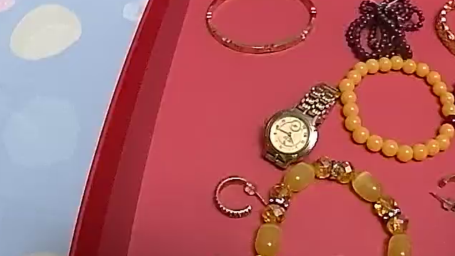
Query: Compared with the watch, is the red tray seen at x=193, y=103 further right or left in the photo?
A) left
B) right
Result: A) left
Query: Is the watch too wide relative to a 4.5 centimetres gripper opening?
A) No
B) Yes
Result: A) No
